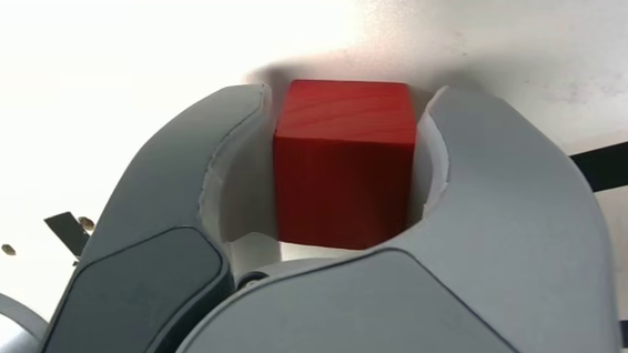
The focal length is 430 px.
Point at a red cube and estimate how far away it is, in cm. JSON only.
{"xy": [345, 133], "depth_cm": 11.7}
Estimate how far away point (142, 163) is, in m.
0.09
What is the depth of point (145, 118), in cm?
17.8
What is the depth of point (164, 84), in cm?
16.8
